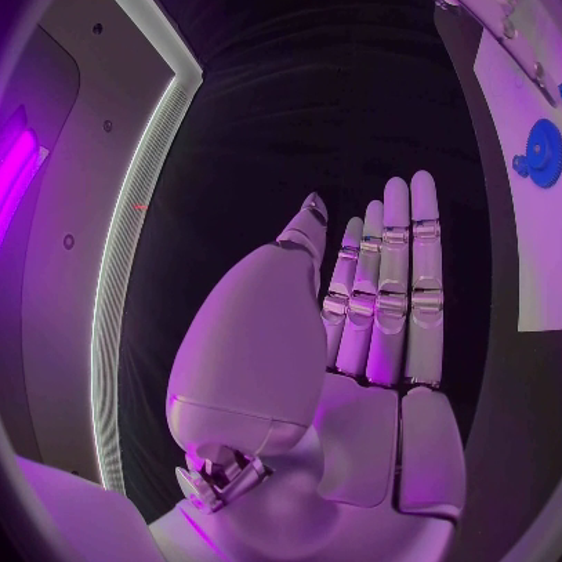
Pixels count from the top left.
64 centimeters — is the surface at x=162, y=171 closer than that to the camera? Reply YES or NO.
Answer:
NO
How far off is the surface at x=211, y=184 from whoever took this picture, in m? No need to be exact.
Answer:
approx. 0.89 meters
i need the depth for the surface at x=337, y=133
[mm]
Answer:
approx. 646 millimeters
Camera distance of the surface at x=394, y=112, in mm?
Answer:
approx. 554 millimeters
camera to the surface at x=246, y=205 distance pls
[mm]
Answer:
approx. 779 millimeters
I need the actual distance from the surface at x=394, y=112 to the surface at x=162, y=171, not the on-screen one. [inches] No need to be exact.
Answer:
approx. 58 inches
